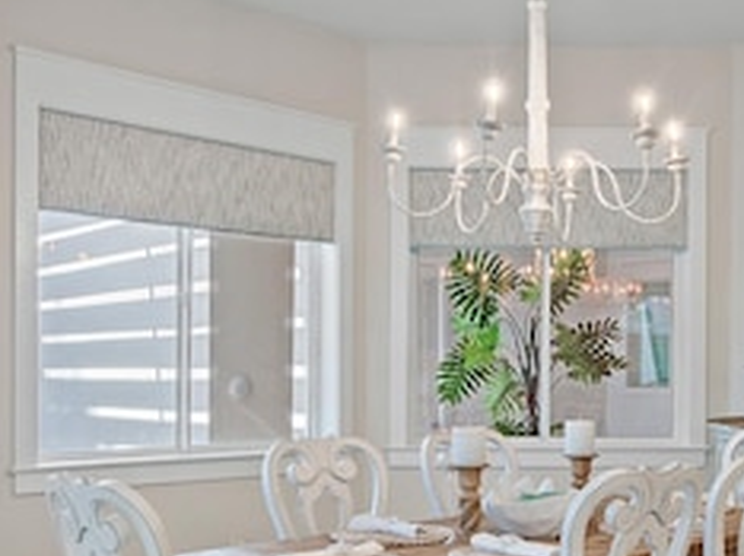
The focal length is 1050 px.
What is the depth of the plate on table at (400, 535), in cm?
301.2
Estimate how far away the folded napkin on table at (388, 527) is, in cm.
308.5
